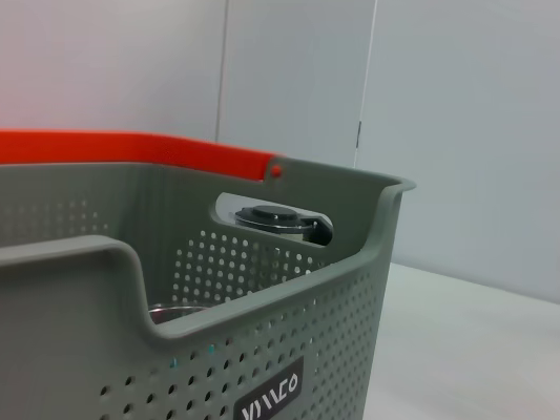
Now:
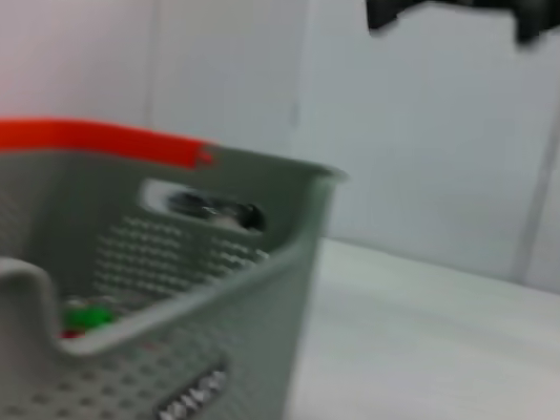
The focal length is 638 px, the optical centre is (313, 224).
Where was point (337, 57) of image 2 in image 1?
[404, 80]
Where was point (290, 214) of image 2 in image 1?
[362, 225]
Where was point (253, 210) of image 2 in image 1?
[319, 226]
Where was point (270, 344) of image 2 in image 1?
[345, 352]
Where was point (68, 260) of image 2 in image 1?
[146, 274]
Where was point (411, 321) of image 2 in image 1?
[485, 343]
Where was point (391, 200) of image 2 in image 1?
[460, 221]
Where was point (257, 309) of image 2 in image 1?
[333, 313]
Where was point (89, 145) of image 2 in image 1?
[167, 162]
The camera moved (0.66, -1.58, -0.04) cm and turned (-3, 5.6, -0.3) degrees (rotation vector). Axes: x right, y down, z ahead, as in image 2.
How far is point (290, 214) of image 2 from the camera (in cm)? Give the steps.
In image 1: (362, 225)
Lens distortion: small
With the camera's turn undone = (362, 225) rotated by (3, -5.6, 0.3) degrees = (300, 192)
Parallax in y = 192 − 214 = -22 px
Pixels from centre = 192 − 224 = -32 px
Depth = (focal length × move down − pixels from centre × move ahead) ÷ parallax = (638 × (-1.58) − (-32) × (-0.04)) ÷ (-22) = (-1008.04 − 1.28) ÷ (-22) = -1009.32 ÷ (-22) = 45.9 cm
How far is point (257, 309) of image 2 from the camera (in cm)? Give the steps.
In image 1: (333, 313)
Lens distortion: small
With the camera's turn undone = (333, 313) rotated by (3, -5.6, 0.3) degrees = (270, 279)
Parallax in y = 279 − 309 = -30 px
Pixels from centre = 279 − 224 = 55 px
Depth = (focal length × move down − pixels from centre × move ahead) ÷ parallax = (638 × (-1.58) − 55 × (-0.04)) ÷ (-30) = (-1008.04 − (-2.2)) ÷ (-30) = -1005.84 ÷ (-30) = 33.5 cm
